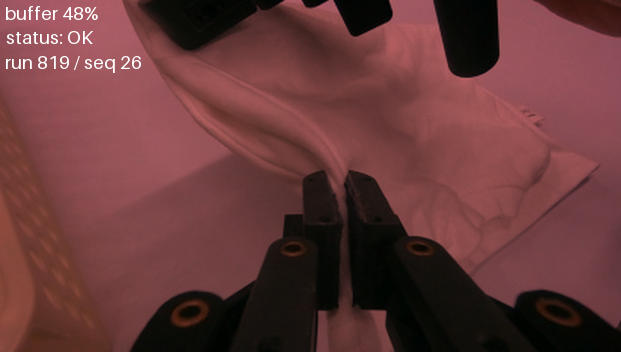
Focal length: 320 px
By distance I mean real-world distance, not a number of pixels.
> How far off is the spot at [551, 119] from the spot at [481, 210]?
15 cm
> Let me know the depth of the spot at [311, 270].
6 cm
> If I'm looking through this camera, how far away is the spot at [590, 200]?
23 cm
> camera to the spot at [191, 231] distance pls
18 cm
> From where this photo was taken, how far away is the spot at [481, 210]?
20 cm
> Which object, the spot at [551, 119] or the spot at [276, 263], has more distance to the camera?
the spot at [551, 119]
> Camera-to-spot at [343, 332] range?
8 cm
